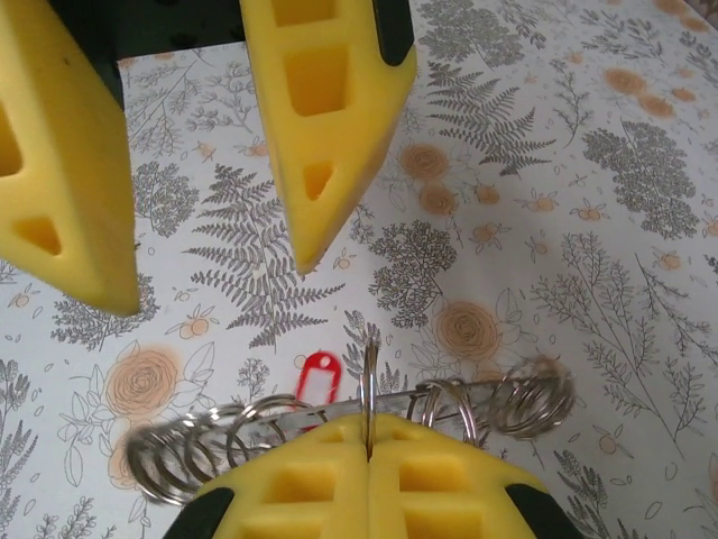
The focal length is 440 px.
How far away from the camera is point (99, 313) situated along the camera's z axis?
0.27m

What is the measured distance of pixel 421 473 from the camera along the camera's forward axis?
71 millimetres

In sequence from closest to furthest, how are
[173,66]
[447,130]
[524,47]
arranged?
[447,130]
[173,66]
[524,47]

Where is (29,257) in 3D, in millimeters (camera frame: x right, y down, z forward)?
(-49, -2, 63)

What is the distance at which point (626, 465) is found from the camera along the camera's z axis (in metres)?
0.24

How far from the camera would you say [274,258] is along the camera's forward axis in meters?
0.30

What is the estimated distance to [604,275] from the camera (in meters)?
0.30

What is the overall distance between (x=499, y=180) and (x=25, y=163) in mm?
329

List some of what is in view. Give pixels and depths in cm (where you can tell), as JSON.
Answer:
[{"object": "keyring", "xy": [532, 407]}, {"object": "red tag", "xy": [316, 376], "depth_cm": 25.5}]

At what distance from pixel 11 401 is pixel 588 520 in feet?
1.03

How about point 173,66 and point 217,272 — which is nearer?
point 217,272

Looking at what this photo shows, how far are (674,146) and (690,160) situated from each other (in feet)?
0.06

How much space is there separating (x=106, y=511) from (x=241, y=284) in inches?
5.48

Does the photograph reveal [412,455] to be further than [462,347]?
No

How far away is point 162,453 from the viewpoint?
0.748 ft

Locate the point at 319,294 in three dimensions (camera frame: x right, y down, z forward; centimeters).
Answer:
(-2.8, 1.6, 28.4)

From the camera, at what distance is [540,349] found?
27.0cm

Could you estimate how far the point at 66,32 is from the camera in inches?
3.29
